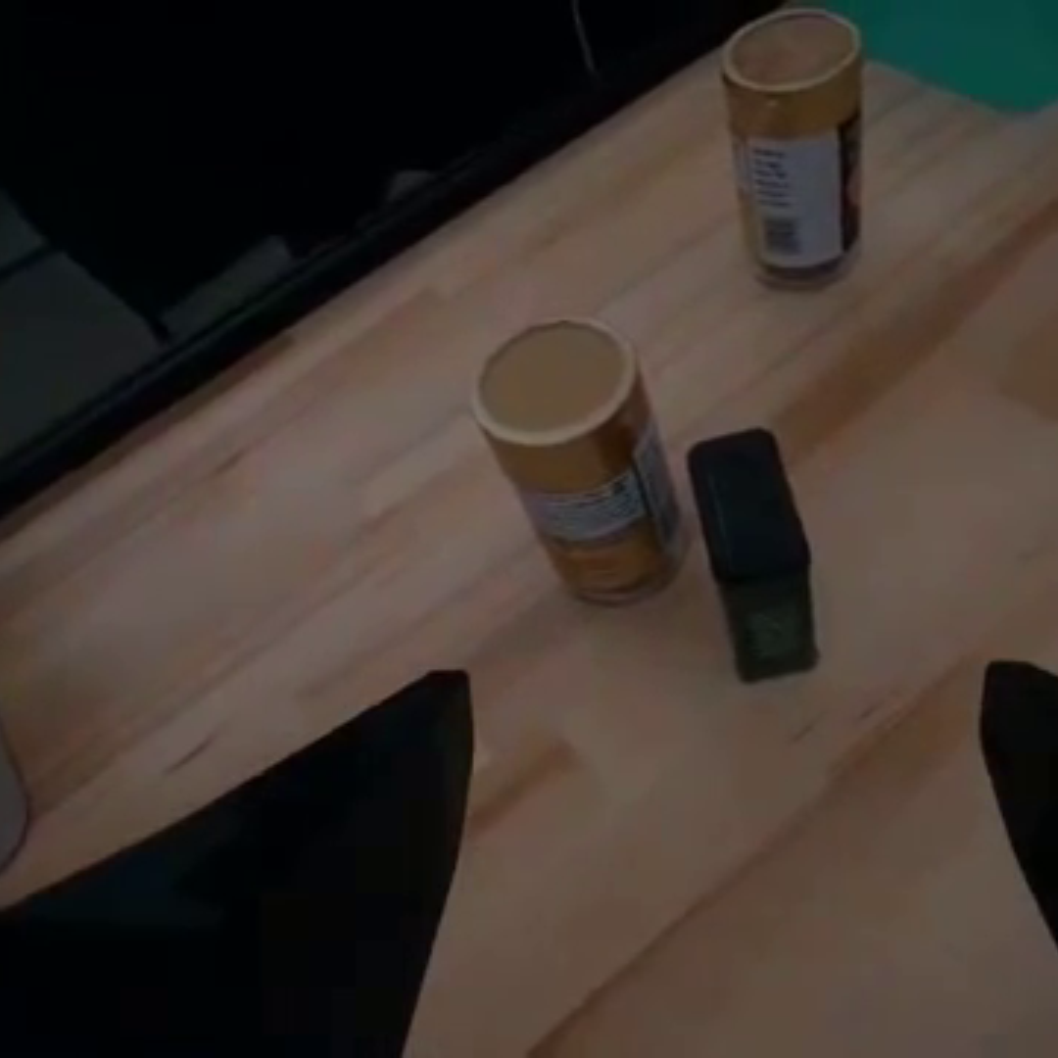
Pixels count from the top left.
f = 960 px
the tin width across: 3.2 centimetres.
the tin camera range: 30.5 centimetres.
